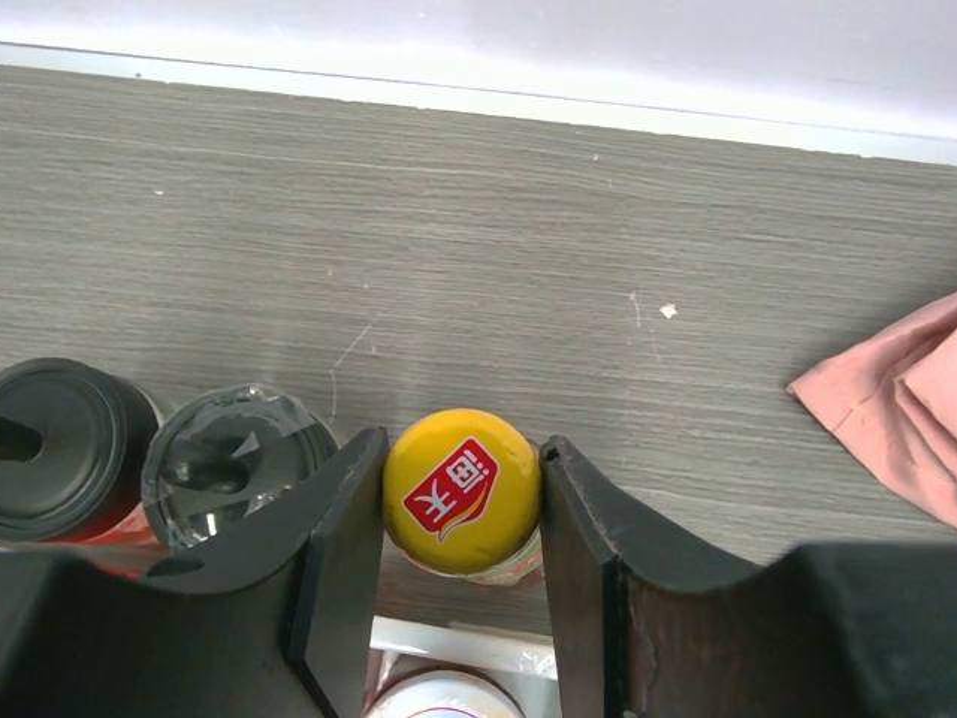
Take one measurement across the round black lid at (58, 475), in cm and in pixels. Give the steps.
Real size ≈ 6.3 cm
Edge pixels: (7, 370), (88, 537)
Apparent size = √((88 - 7)² + (537 - 370)²) = 186 px
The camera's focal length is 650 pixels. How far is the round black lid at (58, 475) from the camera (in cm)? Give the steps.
Depth = focal length · real size / apparent size = 650 · 6.3 / 186 = 22.0 cm
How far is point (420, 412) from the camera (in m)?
0.324
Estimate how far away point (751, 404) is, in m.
0.323
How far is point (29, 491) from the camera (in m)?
0.207
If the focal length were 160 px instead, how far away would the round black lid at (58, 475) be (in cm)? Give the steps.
Depth = focal length · real size / apparent size = 160 · 6.3 / 186 = 5.4 cm
